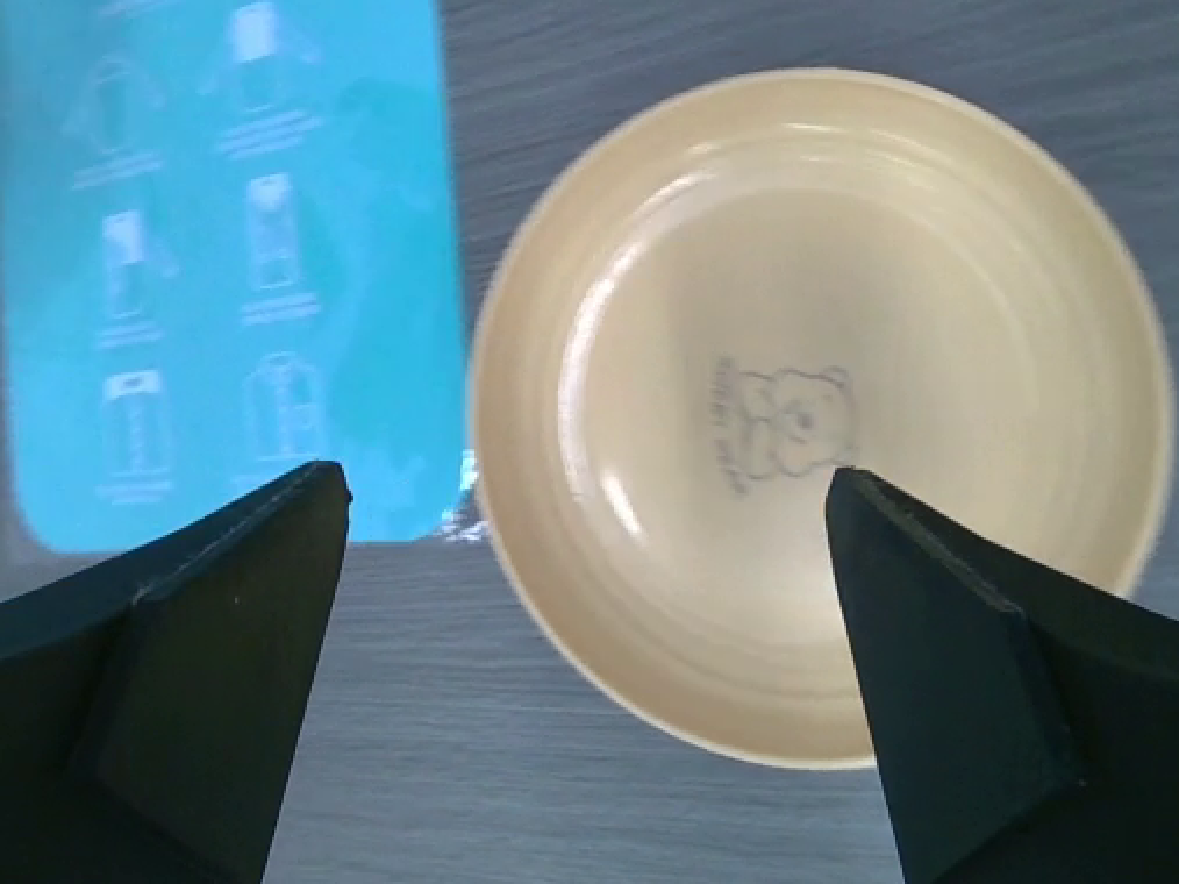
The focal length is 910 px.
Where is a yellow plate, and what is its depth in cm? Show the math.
Position in the image: (798, 273)
Edges: (519, 592), (1098, 211)
Apparent span = √((1098 − 519)² + (592 − 211)²) = 693 px
Real span ≈ 19.5 cm
Depth = focal length × real span / apparent span = 910 × 19.5 / 693 = 25.6 cm
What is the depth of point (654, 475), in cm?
29.5
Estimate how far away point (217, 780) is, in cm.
10.0
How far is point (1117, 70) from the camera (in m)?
0.248
